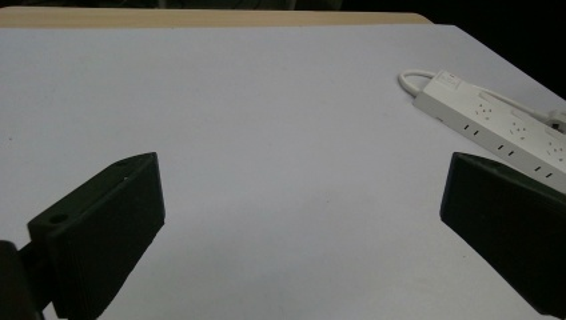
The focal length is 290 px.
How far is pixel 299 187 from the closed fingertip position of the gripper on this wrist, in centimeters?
15.0

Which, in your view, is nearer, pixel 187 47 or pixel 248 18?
pixel 187 47

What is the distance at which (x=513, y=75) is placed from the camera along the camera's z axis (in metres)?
0.52

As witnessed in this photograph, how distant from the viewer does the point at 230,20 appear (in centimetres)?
44.6

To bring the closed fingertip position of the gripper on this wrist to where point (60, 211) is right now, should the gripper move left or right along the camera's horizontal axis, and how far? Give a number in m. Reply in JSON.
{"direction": "left", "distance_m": 0.054}

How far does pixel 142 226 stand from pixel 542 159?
0.42 meters

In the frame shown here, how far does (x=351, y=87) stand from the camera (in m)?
0.38

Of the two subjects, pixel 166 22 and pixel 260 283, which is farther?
pixel 166 22

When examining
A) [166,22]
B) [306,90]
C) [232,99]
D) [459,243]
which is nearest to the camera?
[459,243]

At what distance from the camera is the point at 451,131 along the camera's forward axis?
367 millimetres

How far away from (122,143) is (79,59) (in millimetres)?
136

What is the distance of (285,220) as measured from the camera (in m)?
0.23

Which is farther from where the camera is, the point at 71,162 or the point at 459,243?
the point at 459,243

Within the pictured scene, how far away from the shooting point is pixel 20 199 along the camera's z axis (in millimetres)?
202

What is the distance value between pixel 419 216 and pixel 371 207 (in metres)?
0.05

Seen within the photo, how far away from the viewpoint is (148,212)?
3.12 inches

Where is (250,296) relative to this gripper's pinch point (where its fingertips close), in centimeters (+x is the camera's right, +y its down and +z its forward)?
(-3.2, 8.9, 8.2)

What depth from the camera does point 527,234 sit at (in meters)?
0.07

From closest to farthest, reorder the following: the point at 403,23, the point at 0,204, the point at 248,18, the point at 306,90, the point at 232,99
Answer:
the point at 0,204 → the point at 232,99 → the point at 306,90 → the point at 248,18 → the point at 403,23

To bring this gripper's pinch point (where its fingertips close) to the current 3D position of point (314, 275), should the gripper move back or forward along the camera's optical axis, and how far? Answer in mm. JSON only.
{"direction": "forward", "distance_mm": 100}

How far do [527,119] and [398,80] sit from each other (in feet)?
0.56

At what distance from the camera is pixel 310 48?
0.43 metres

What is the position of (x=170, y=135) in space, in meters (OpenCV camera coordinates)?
(-0.104, -0.023, 0.267)

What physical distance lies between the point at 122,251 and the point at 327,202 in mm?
203

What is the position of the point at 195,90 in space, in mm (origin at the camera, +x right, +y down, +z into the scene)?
(-95, -77, 315)

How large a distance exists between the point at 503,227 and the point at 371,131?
0.27m

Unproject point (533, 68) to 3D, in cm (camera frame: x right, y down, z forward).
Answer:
(61.0, -22.4, 70.1)
